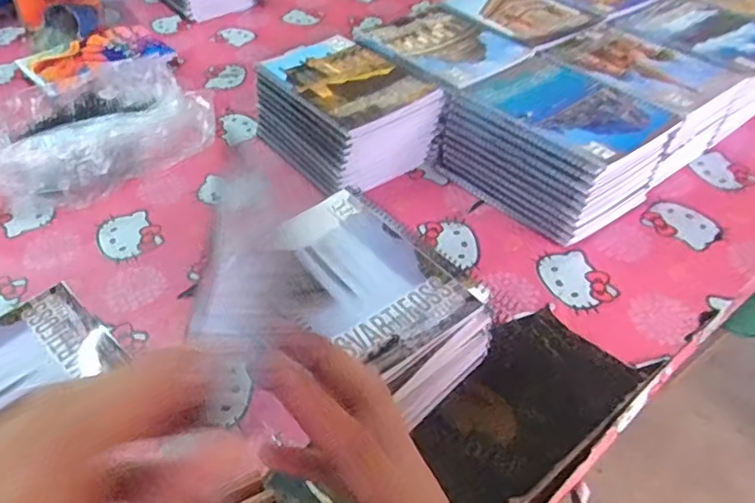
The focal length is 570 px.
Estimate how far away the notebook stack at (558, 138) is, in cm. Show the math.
Edge pixels: (449, 97), (645, 195)
Real span ≈ 26.5 cm
Span in the image = sqrt((645 - 449)^2 + (195 - 97)^2) = 219 px
Distance = focal length * real span / span in the image = 570 * 26.5 / 219 = 69.0 cm
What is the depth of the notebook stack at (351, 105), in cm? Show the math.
Edge pixels: (257, 105), (445, 105)
Real span ≈ 24.8 cm
Span in the image = 445 - 257 = 188 px
Distance = focal length * real span / span in the image = 570 * 24.8 / 188 = 75.2 cm
